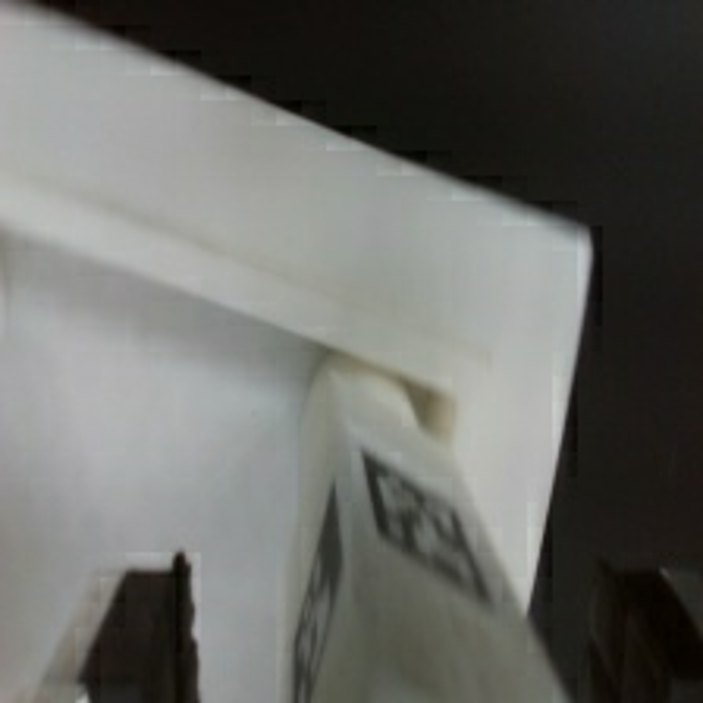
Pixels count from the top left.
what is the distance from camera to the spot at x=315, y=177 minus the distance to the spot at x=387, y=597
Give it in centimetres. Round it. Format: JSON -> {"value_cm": 5}
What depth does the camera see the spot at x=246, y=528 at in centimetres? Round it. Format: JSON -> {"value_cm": 15}
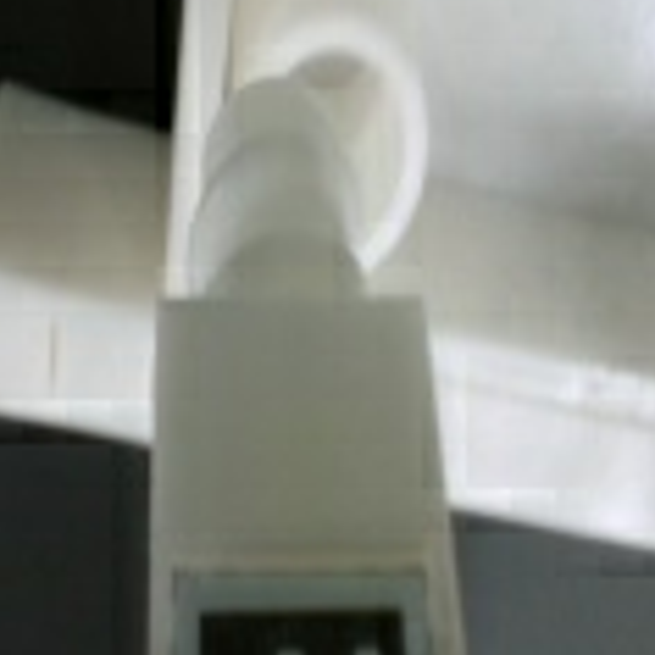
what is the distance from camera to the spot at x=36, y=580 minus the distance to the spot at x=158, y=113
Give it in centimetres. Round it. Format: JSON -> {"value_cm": 6}
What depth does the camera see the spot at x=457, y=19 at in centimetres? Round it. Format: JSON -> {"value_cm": 17}
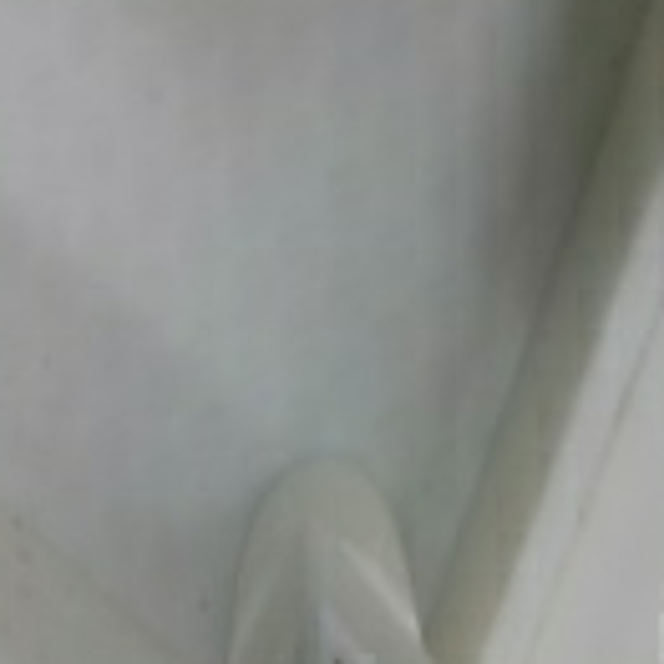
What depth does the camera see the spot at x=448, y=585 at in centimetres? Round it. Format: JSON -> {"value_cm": 15}
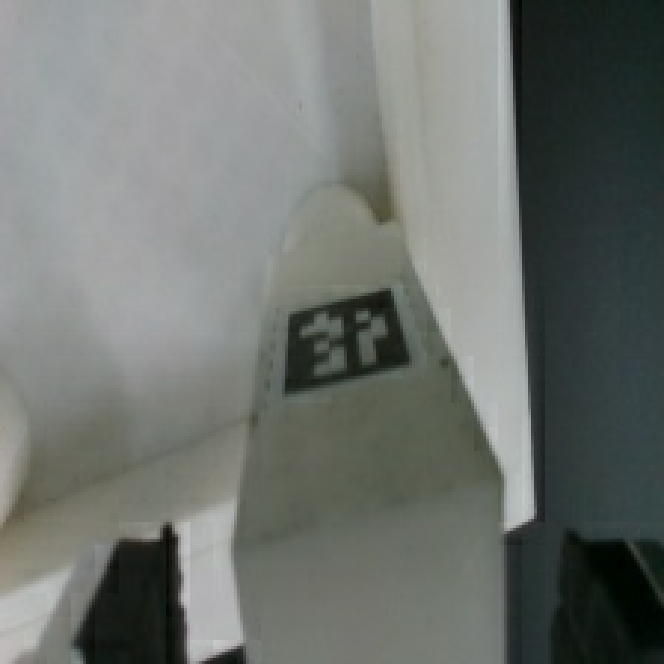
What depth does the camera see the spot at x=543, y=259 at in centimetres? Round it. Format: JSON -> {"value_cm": 15}
